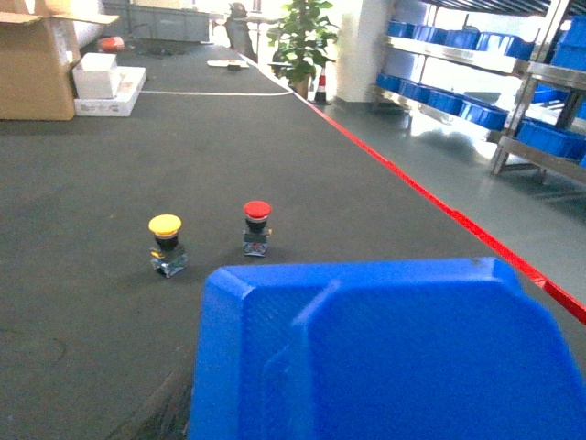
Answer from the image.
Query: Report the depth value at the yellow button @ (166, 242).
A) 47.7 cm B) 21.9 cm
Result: A
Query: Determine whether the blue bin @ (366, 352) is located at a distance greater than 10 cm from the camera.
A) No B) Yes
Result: A
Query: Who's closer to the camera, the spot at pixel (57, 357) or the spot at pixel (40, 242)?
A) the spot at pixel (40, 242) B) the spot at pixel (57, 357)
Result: B
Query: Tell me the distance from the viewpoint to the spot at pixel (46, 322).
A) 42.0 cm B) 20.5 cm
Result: A
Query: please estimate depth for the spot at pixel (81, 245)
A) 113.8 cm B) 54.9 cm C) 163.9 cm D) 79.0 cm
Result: B
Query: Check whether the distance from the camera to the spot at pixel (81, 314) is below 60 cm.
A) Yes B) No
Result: A
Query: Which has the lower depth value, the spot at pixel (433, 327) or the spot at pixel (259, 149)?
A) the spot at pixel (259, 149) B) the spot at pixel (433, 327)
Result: B
